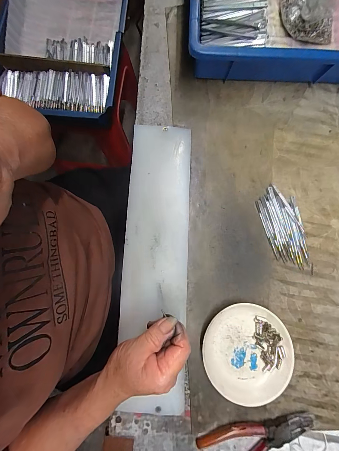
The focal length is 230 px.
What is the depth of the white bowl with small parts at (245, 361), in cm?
30.9
